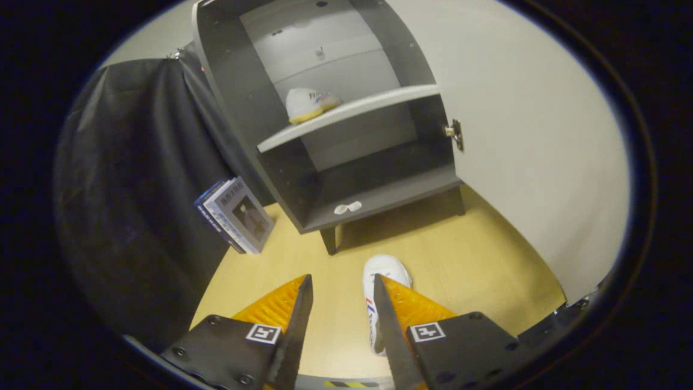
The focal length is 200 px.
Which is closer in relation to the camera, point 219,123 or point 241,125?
point 241,125

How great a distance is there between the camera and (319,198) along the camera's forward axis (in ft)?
1.518

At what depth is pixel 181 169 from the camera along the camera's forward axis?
0.586 m

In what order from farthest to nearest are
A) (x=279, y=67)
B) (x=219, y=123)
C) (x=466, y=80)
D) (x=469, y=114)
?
(x=219, y=123), (x=279, y=67), (x=469, y=114), (x=466, y=80)

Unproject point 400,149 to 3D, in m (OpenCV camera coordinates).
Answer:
(0.156, -0.153, 0.545)

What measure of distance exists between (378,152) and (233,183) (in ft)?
1.496

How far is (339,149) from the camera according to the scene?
22.40 inches

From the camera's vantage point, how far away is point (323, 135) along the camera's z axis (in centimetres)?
54.3

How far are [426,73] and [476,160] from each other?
215 millimetres

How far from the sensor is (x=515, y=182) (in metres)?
0.170

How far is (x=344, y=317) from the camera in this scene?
29.1 centimetres

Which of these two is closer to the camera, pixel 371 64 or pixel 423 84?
pixel 423 84

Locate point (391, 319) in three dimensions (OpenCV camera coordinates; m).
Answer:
(0.023, 0.071, 0.078)

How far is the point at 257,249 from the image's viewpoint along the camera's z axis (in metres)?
0.558

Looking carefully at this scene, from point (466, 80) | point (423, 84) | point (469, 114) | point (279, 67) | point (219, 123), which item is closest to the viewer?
point (466, 80)

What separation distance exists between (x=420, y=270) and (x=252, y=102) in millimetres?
489

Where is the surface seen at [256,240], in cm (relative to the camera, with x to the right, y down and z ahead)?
(-28.8, 16.6, 56.9)

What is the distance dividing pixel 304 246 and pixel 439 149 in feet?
1.476

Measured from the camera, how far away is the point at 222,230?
0.522m

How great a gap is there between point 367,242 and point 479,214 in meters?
0.271

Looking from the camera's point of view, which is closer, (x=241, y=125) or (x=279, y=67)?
(x=241, y=125)

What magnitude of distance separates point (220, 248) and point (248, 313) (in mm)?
754

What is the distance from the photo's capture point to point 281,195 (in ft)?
1.113
